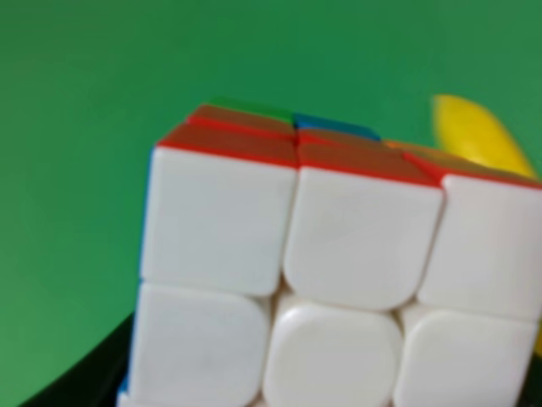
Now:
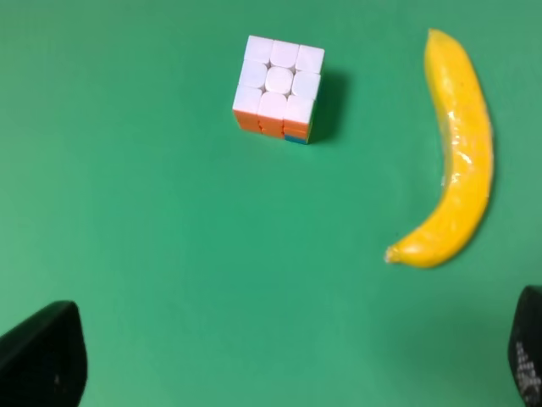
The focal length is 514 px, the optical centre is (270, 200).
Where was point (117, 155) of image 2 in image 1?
[41, 319]
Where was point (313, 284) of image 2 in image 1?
out of view
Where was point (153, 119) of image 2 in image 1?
[85, 263]
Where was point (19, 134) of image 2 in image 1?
out of view
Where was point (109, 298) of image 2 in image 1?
out of view
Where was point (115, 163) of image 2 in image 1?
[39, 330]
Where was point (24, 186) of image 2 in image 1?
out of view
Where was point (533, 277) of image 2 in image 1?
out of view
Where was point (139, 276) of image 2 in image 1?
out of view
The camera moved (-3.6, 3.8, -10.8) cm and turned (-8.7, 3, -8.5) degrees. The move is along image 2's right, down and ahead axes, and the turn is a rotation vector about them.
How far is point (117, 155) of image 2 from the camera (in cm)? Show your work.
In image 1: (41, 319)
Lens distortion: small
Without the rotation = (41, 319) rotated by (8.7, -3, 8.5) degrees = (3, 204)
Parallax in x = 3 - 117 = -114 px
Pixels from centre = 3 - 270 = -267 px
Depth = (focal length × move right - pixels from centre × move ahead) / parallax = (514 × (-3.6) - (-267) × (-10.8)) / (-114) = (-1850.4 - 2883.6) / (-114) = -4734 / (-114) = 41.5 cm
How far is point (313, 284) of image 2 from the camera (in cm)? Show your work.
In image 1: out of view, so can't triangulate
Depth ≈ 40.2 cm
